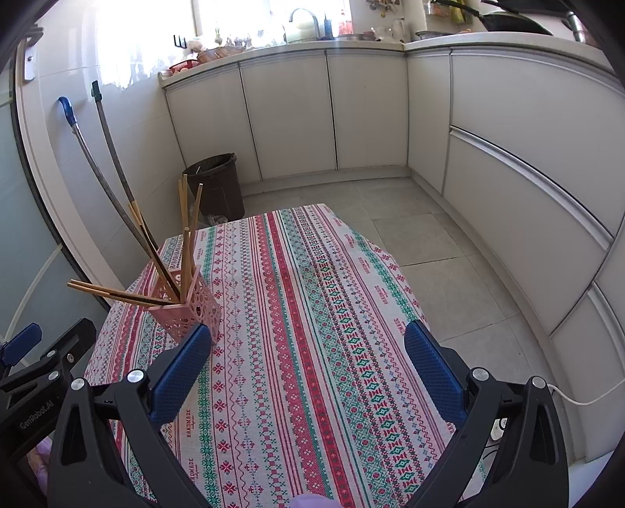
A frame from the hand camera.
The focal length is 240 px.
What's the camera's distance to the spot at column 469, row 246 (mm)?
About 792 millimeters
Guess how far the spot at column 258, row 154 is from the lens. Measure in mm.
About 1129 millimeters
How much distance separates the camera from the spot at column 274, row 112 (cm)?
About 99.0 centimeters
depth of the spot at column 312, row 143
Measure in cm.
About 111.2 centimeters
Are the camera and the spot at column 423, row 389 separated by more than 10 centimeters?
Yep
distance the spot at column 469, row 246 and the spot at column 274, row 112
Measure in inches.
About 41.0 inches
